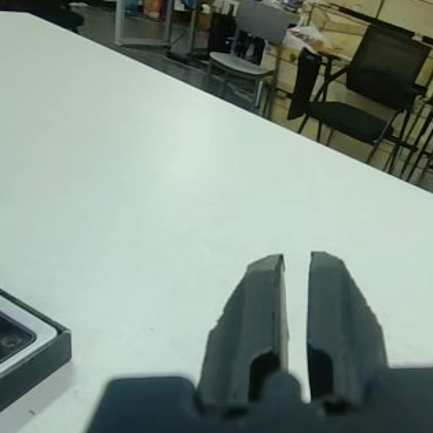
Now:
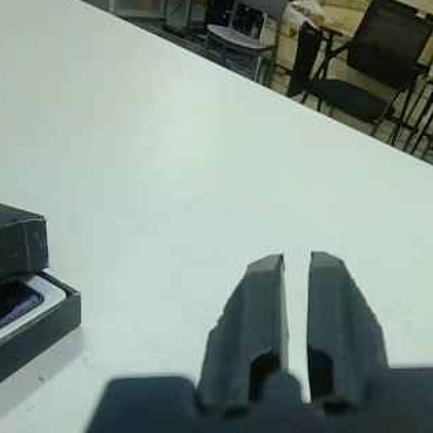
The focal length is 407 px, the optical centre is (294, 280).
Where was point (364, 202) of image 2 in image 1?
[355, 228]
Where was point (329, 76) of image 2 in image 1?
[328, 98]
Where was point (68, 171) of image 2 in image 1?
[66, 206]
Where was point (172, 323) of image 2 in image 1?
[161, 354]
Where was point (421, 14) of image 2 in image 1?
[417, 37]
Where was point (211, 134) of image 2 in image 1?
[206, 164]
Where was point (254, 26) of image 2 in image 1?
[255, 52]
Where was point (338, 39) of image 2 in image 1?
[337, 63]
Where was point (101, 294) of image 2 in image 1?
[93, 328]
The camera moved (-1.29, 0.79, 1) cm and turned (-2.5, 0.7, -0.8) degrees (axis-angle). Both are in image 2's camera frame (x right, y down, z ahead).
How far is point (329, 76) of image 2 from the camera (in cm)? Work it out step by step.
Match in image 1: (328, 98)
Lens distortion: small
Without the rotation = (328, 98) rotated by (2.5, -0.7, 0.8) degrees = (326, 77)
Disparity in x = 326 - 329 = -3 px, too small to triangulate
Depth by eye ≈ 318.2 cm
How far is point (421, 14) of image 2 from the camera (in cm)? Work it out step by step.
Match in image 1: (417, 37)
Lens distortion: small
Without the rotation = (417, 37) rotated by (2.5, -0.7, 0.8) degrees = (418, 15)
Disparity in x = 418 - 421 = -3 px, too small to triangulate
Depth by eye ≈ 326.2 cm
